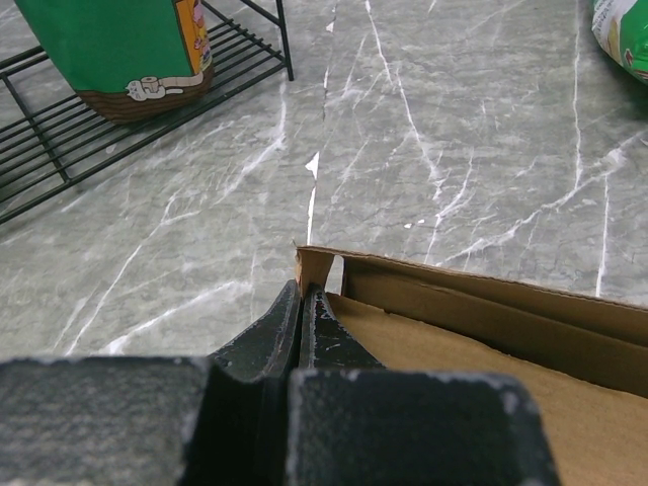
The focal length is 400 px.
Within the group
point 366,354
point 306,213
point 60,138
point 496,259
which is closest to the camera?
point 366,354

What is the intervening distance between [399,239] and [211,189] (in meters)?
0.148

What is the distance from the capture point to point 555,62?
0.365 m

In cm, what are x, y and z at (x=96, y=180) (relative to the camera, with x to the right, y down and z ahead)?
(-18.3, -5.2, 31.8)

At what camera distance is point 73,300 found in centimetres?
26.3

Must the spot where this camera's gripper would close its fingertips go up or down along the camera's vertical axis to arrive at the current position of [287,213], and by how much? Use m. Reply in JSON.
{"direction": "up", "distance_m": 0.041}

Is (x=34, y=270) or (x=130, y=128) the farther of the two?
(x=130, y=128)

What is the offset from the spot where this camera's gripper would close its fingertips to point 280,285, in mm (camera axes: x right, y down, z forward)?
(-21, 8, 111)

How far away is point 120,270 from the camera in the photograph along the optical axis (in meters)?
0.273

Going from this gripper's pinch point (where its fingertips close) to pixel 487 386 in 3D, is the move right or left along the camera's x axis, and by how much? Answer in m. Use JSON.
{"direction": "right", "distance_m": 0.019}

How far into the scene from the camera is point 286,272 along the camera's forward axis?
0.264 meters

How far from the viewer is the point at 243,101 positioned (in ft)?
1.179

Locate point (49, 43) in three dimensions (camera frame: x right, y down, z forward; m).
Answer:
(-0.193, -0.143, 0.277)

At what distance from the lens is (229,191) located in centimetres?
30.4

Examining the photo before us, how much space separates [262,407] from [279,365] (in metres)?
0.026

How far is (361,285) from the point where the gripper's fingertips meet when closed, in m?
0.025

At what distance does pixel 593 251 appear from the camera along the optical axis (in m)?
0.260

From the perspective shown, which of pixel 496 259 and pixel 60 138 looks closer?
pixel 496 259

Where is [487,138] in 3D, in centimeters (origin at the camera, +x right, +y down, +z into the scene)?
(13.3, -8.7, 31.9)

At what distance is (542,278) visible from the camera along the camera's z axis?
0.252 meters

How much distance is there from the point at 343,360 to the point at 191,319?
0.195 m

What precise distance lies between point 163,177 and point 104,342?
13.5cm

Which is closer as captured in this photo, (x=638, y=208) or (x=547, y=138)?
(x=638, y=208)

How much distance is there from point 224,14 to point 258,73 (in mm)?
118

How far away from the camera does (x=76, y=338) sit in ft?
0.813

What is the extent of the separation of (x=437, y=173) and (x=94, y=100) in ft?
0.892

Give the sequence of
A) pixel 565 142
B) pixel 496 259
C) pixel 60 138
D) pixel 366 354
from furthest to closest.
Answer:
pixel 60 138
pixel 565 142
pixel 496 259
pixel 366 354
